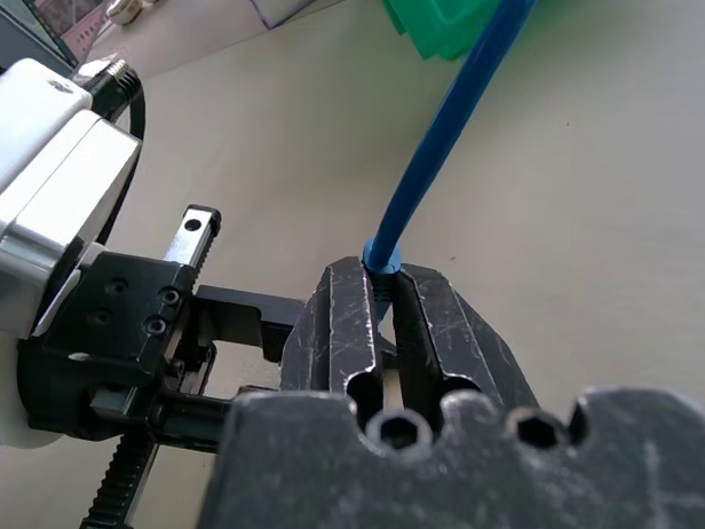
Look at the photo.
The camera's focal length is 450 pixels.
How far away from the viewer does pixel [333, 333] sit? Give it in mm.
The camera is 70 mm from pixel [333, 333].
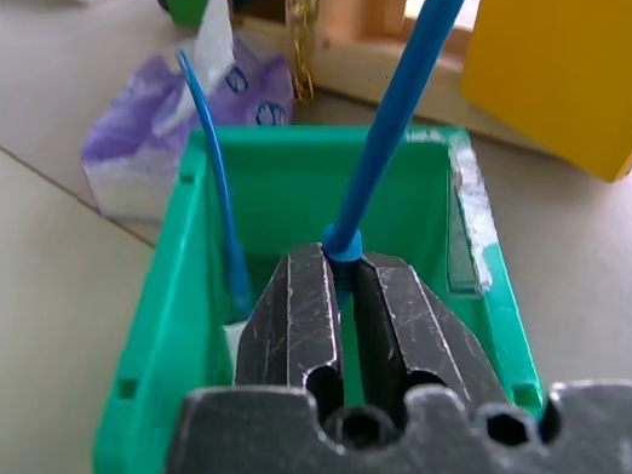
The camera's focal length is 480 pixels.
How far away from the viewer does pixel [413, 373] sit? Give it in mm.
The camera is 62 mm from pixel [413, 373].
